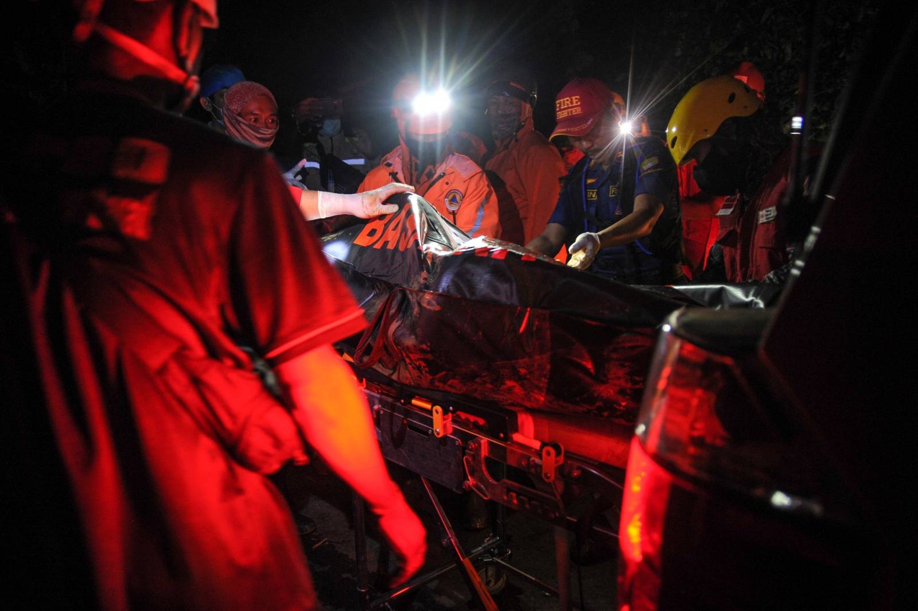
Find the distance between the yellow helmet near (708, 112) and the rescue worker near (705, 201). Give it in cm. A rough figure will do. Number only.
29
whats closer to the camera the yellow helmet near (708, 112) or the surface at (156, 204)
surface at (156, 204)
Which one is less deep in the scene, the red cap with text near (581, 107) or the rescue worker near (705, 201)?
red cap with text
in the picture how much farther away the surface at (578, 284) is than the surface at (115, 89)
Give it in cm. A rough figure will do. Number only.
20
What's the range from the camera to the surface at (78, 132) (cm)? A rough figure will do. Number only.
61
